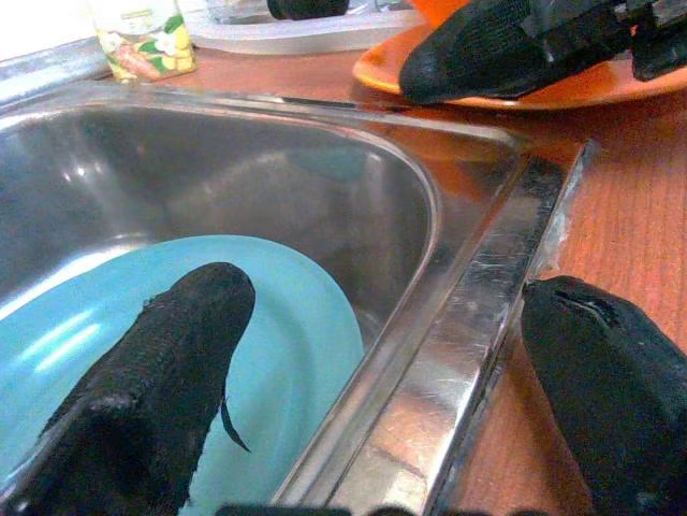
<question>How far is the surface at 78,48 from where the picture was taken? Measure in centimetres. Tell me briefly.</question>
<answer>From the lens, the surface at 78,48 is about 43.5 centimetres away.</answer>
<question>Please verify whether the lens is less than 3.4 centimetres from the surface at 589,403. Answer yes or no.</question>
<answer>no</answer>
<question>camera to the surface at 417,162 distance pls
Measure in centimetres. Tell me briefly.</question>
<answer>Seen from the camera, the surface at 417,162 lies at a depth of 20.0 centimetres.</answer>
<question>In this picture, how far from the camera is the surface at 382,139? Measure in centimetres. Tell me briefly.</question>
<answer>The surface at 382,139 lies at roughly 22.4 centimetres from the camera.</answer>
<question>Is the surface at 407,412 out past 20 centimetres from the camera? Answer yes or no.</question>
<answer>no</answer>
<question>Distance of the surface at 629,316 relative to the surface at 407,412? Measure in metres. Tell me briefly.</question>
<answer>The surface at 407,412 and the surface at 629,316 sit about 0.050 metres from each other.</answer>
